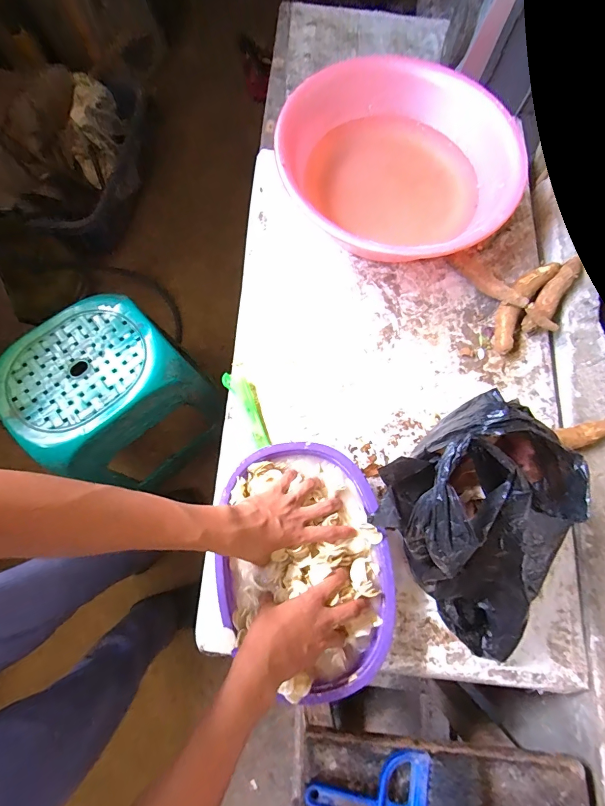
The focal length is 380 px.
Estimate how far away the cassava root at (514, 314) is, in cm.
66.7
